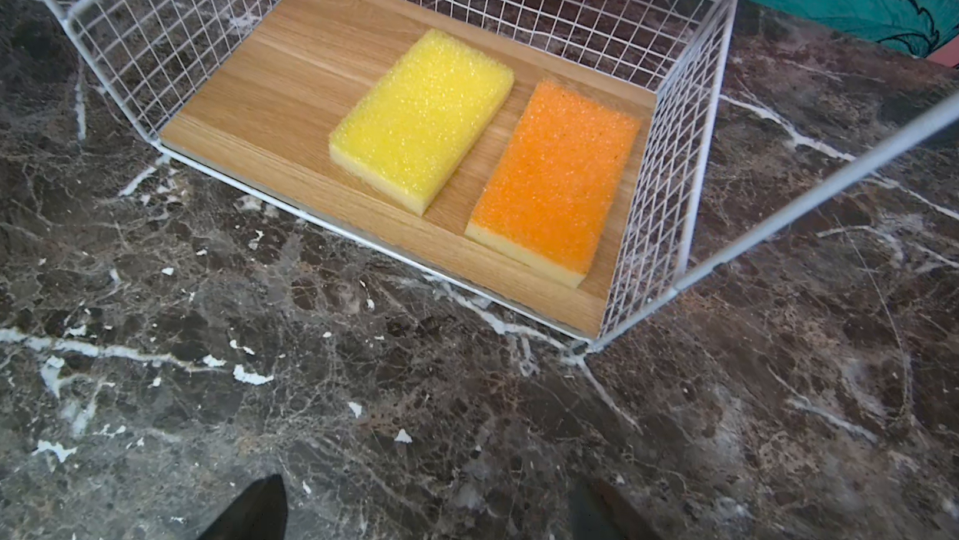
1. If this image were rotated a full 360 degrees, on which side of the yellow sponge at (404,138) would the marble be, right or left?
left
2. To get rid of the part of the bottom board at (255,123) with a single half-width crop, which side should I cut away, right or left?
left
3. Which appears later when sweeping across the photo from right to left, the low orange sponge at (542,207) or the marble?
the marble
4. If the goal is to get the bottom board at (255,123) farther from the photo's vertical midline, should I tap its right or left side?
right
